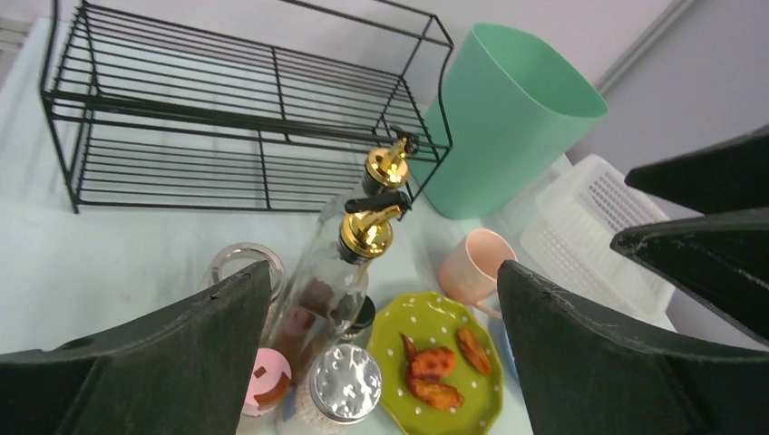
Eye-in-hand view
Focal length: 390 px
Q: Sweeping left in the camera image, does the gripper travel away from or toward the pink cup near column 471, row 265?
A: away from
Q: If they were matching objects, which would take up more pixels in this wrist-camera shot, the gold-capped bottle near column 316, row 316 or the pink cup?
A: the gold-capped bottle
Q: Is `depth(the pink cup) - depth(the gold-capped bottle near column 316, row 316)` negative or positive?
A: positive
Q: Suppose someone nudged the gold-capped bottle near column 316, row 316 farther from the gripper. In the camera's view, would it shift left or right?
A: left
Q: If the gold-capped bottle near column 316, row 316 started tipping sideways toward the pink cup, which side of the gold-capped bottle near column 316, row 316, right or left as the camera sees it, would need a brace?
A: right
